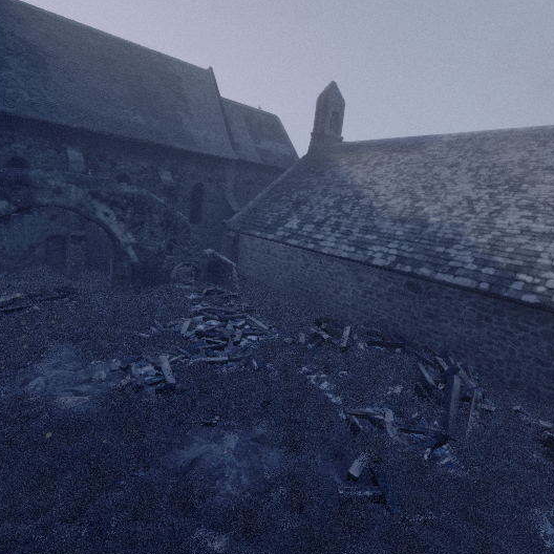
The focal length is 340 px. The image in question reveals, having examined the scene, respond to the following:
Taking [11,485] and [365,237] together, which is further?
[365,237]

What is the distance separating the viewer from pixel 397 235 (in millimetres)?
12906

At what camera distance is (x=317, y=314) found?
45.6 ft

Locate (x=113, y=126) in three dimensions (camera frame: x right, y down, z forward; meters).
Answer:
(-8.32, -7.75, 17.09)

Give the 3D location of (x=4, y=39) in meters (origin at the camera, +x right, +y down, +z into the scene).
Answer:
(-12.75, -11.19, 15.62)

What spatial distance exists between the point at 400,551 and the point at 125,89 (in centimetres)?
2221

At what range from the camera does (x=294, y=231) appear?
55.0ft

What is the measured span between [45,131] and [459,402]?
63.6 feet

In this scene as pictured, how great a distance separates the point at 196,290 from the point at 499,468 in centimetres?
1252

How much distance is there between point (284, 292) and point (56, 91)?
14.7m

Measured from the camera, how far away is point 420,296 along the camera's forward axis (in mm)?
11288

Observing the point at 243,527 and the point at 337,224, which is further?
the point at 337,224

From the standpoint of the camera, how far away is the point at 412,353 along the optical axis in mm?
11083

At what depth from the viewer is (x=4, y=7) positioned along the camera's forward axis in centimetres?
1625

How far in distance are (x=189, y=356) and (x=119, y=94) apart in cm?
1604

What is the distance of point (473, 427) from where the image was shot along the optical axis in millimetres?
7297

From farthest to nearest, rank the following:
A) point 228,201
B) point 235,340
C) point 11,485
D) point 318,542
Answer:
point 228,201
point 235,340
point 11,485
point 318,542

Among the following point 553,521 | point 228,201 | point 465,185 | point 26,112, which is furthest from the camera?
point 228,201

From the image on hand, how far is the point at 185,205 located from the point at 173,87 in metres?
7.61

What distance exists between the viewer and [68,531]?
460cm

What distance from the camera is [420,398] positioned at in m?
8.39

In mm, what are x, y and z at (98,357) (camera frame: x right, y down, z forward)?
(-4716, 2086, 9246)

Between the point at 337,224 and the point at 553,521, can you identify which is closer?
the point at 553,521
